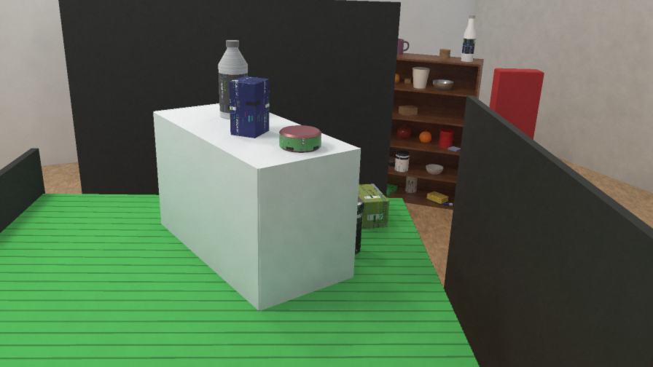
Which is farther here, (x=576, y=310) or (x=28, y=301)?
(x=28, y=301)

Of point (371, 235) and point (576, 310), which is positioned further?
point (371, 235)

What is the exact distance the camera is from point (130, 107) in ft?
6.381

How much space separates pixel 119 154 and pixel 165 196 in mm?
641

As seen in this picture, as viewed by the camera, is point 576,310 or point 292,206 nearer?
point 576,310

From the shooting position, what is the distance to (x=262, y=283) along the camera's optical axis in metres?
1.135

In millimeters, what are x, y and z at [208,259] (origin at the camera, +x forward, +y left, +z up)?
(1309, 266, -171)

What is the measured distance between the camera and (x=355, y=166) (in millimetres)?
1191

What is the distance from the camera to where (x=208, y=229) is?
127.4cm

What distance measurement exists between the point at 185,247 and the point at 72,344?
0.402 m

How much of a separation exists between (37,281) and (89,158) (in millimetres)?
851

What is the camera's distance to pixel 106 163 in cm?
200.9

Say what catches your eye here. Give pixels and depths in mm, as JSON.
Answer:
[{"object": "box", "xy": [373, 207], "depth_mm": 1511}, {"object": "can", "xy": [299, 138], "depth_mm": 1131}]

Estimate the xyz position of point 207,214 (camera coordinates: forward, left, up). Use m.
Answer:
(1.265, 0.258, -0.067)

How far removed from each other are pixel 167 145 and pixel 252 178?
1.308ft

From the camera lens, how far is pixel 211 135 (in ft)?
4.052

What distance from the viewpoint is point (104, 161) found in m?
2.006

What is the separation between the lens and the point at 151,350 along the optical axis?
1024 mm
